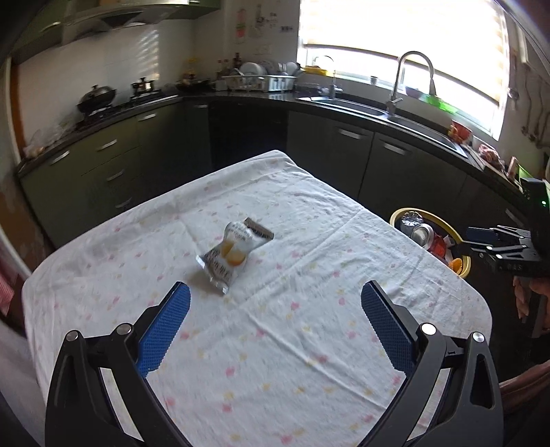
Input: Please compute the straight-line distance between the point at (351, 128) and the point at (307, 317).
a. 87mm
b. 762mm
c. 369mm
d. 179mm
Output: b
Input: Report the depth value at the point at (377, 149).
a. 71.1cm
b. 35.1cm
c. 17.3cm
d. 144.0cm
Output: a
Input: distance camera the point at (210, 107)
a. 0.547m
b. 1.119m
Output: b
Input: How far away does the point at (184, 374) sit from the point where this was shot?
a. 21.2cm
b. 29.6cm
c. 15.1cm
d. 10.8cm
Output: c
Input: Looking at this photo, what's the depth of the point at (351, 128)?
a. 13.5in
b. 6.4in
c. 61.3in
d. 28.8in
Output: d
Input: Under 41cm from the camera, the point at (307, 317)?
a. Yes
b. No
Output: a
